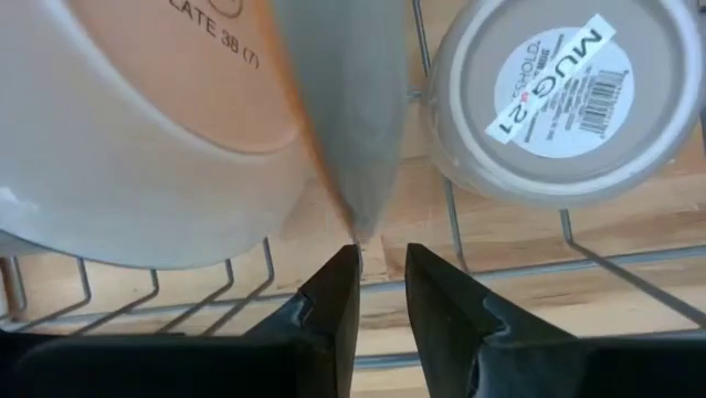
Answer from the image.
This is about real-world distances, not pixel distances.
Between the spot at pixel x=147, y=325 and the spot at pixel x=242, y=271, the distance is 11 centimeters.
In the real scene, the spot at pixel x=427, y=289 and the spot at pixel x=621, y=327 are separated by 25 centimeters, point to point.
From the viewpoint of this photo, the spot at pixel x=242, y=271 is 31 centimeters away.
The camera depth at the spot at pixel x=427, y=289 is 9 centimeters.
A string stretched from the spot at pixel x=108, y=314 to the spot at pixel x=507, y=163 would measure 38 centimeters.
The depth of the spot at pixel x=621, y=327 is 25 centimeters.
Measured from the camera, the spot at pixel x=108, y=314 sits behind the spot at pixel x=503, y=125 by 22 centimeters.
